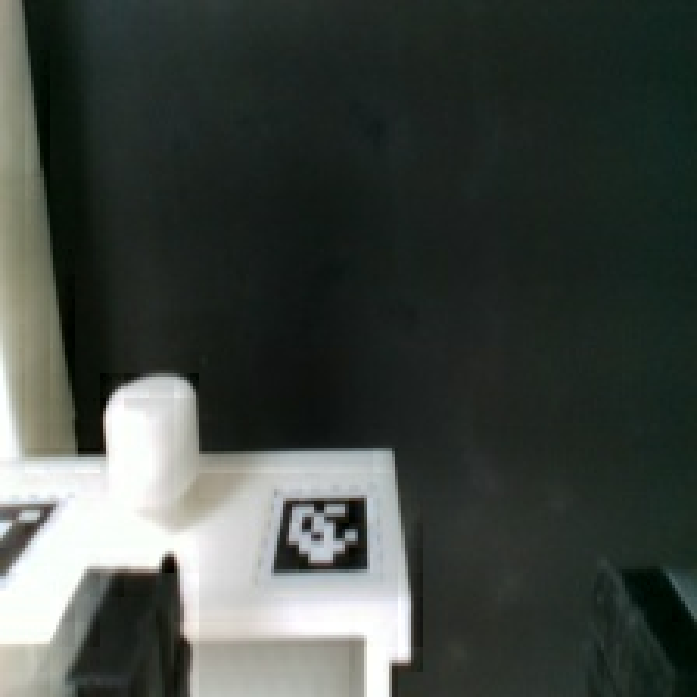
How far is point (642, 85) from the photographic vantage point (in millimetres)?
164

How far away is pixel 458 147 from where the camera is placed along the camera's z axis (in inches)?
6.61

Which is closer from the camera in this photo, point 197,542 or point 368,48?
point 197,542

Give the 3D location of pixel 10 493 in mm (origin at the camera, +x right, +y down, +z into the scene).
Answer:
(-87, 21, 125)

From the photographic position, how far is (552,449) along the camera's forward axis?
0.611 ft

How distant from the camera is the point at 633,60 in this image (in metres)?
0.163

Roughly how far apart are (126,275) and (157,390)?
0.259 ft

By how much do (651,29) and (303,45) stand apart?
115 millimetres

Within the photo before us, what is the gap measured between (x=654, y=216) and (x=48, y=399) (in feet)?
0.700

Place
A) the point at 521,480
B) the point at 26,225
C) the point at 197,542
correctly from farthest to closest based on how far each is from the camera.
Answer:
the point at 521,480 → the point at 26,225 → the point at 197,542

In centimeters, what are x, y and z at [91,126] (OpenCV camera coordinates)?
(-8.9, -4.1, 16.7)

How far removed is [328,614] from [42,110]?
143 mm

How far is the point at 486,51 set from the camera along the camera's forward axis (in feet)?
0.534

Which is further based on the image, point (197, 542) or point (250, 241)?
point (250, 241)

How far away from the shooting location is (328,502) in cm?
11.9

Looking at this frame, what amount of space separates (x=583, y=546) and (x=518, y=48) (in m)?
0.110

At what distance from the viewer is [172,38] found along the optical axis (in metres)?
0.163

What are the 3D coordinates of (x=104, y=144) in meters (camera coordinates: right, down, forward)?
(-0.085, -0.038, 0.168)

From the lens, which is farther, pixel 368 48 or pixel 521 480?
pixel 521 480

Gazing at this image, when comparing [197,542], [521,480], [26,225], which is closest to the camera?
[197,542]

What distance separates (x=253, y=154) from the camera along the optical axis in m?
0.169

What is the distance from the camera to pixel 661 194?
0.170 meters

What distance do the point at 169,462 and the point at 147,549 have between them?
12mm
